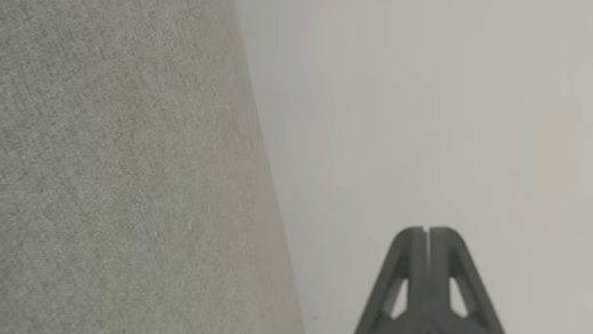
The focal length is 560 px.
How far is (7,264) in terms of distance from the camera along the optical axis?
0.630 ft

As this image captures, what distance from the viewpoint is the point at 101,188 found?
244mm

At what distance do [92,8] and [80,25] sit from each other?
0.046 feet

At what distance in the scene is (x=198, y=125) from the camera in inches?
13.60

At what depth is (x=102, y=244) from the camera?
0.241 metres

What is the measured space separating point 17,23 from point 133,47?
0.077 meters

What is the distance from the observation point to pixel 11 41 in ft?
0.659

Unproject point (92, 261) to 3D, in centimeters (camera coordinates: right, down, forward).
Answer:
(-7.5, 3.7, 23.4)

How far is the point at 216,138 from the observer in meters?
0.373

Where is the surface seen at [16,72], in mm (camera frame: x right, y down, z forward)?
(-86, -30, 202)

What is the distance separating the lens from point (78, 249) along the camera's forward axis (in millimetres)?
226

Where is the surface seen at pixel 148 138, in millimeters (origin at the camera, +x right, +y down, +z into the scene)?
(-67, -13, 286)

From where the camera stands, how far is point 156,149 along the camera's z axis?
0.292m

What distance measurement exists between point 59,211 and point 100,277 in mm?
35

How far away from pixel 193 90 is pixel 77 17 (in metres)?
0.110

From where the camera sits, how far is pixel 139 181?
27.4cm
